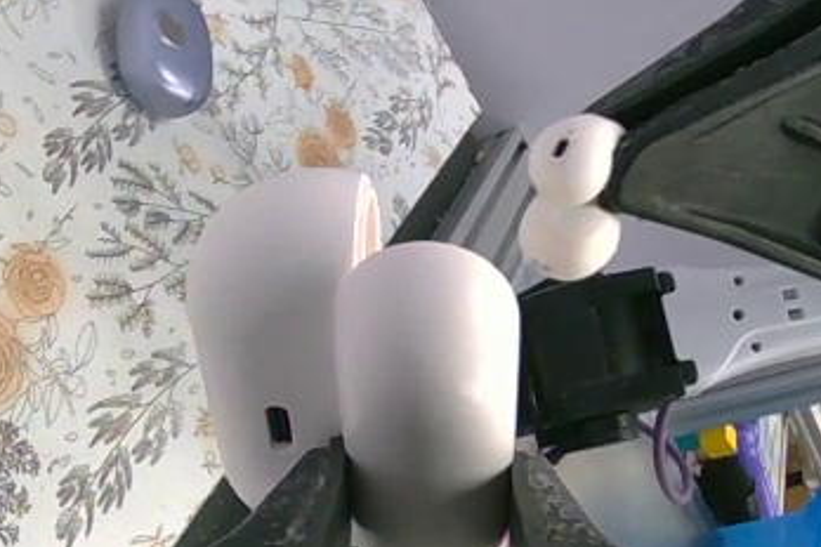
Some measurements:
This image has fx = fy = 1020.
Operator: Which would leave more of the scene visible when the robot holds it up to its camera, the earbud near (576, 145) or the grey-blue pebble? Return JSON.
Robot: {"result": "the earbud"}
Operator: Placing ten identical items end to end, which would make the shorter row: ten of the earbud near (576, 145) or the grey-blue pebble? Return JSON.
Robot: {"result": "the earbud"}
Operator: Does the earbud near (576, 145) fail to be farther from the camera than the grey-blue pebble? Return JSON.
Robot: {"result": "yes"}
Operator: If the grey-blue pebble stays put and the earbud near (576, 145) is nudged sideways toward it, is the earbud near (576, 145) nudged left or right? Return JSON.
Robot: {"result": "left"}
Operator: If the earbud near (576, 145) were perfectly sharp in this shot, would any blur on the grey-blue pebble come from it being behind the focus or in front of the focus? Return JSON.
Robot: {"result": "behind the focus"}
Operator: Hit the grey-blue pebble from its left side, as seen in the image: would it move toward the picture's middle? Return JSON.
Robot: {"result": "yes"}
